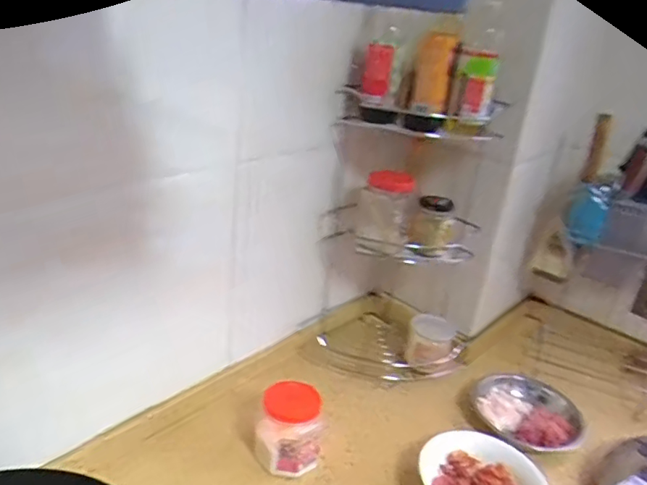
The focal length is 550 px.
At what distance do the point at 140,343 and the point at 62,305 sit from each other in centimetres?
13.8

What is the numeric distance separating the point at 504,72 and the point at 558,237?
0.40m

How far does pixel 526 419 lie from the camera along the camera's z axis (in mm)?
1045

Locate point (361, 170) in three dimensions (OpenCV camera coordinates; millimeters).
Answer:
(75, -143, 1096)

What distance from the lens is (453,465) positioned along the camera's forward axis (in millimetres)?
885

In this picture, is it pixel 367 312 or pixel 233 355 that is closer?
pixel 233 355

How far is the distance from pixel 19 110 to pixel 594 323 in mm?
1295

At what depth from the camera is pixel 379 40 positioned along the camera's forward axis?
0.95 m

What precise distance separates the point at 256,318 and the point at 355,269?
35.8 cm

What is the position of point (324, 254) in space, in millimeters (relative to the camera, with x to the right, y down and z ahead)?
(3, 24, 1128)

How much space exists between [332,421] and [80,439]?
42.5cm

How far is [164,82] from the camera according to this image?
2.418 ft

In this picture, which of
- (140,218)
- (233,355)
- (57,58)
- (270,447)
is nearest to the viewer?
(57,58)

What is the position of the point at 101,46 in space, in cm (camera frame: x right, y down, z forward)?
(-28.0, -24.8, 69.7)

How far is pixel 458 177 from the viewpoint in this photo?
1.14m

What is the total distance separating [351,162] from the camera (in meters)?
1.08

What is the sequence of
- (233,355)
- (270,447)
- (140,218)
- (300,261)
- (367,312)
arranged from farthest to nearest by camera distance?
(367,312) > (300,261) > (233,355) > (270,447) > (140,218)

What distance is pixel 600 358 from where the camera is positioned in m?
1.25

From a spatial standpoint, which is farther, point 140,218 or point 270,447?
point 270,447

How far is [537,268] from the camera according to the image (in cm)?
131.1

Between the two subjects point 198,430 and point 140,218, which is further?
point 198,430

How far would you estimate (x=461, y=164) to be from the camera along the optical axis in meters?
1.10

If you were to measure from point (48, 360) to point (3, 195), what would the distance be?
0.730 ft
